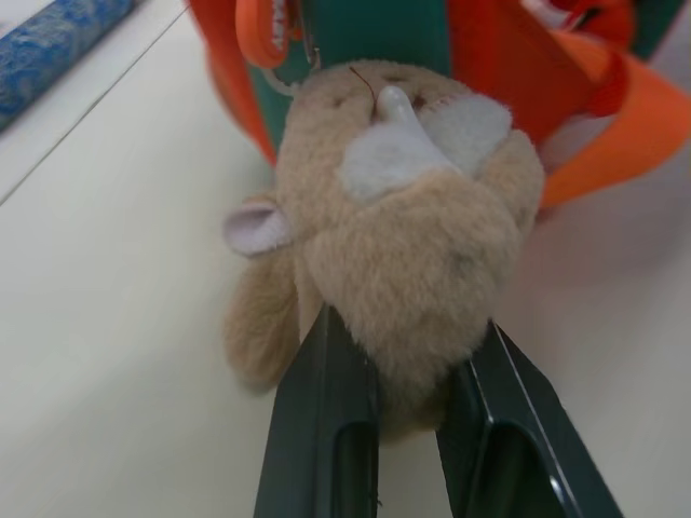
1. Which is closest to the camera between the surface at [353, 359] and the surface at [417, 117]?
surface at [353, 359]
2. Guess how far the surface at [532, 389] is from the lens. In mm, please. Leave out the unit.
63
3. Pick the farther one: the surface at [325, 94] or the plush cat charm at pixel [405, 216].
surface at [325, 94]
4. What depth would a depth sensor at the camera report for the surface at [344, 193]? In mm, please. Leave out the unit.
73
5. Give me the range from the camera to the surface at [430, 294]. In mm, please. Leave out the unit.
62
